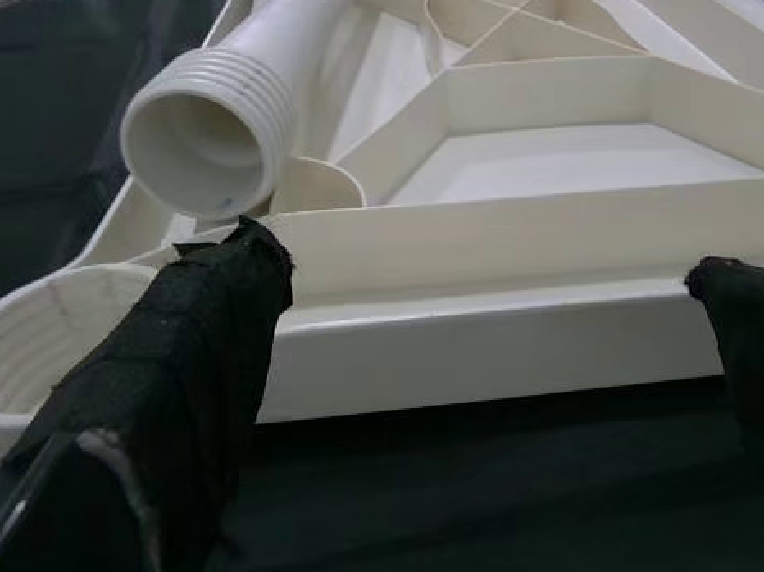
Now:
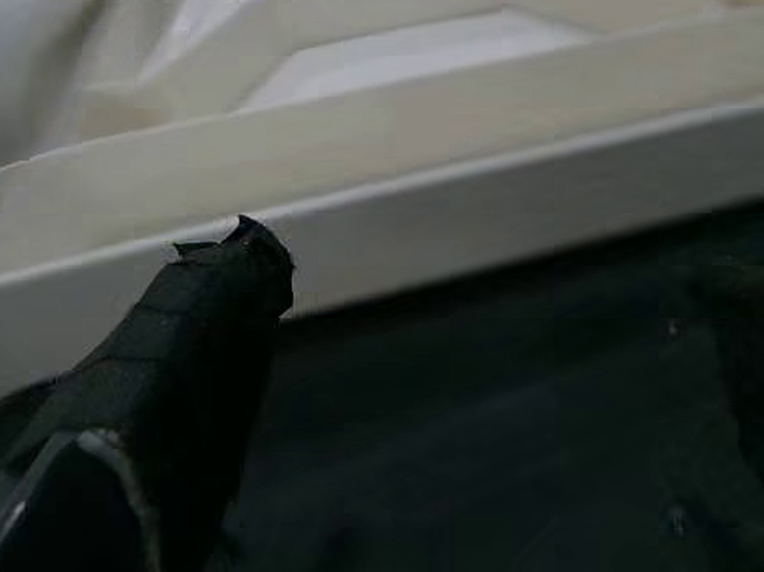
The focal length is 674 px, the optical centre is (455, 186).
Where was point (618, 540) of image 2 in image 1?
out of view
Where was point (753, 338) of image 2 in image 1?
on the gripper
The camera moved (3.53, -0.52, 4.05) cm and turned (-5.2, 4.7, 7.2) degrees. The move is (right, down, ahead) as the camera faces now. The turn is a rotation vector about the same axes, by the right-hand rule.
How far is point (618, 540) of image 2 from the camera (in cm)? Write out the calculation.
In image 1: out of view, so can't triangulate
Estimated depth: about 12.5 cm
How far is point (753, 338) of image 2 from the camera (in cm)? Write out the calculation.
In image 1: it moves with the camera, so can't triangulate
Estimated depth: about 8.5 cm
